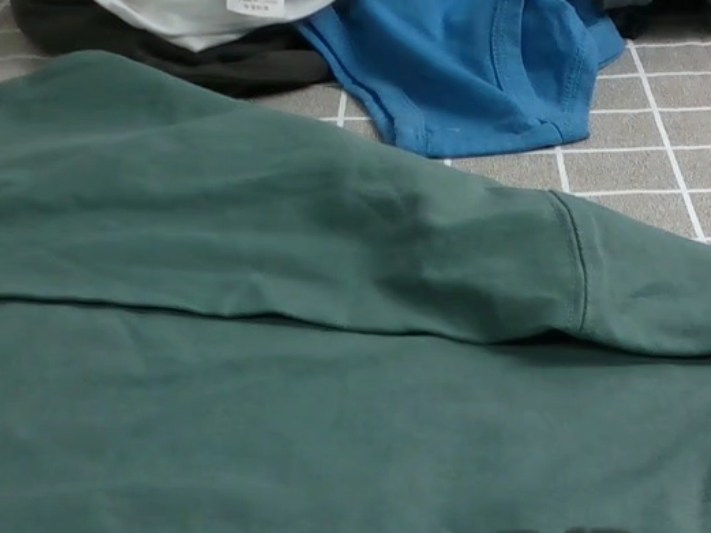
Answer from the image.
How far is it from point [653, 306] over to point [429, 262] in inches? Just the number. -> 3.2
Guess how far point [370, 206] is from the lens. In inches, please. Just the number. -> 18.1
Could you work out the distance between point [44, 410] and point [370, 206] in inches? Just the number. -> 5.3
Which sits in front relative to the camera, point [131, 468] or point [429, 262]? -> point [131, 468]
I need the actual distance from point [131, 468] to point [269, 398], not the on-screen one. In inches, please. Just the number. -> 1.9
